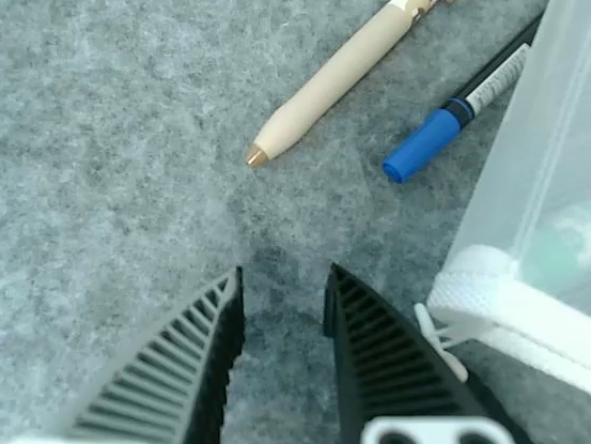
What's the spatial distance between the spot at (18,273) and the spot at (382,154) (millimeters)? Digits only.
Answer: 110
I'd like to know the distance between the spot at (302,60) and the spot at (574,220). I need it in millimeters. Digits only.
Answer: 91
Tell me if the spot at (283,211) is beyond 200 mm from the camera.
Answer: Nope.
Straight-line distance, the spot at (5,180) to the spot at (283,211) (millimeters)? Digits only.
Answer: 81
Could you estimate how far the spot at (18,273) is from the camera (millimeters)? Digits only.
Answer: 137
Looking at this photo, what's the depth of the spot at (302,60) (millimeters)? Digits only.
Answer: 150
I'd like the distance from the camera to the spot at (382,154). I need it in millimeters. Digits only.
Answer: 146
